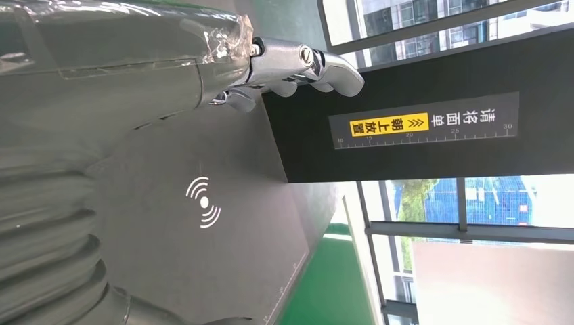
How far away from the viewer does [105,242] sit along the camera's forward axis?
0.20 m
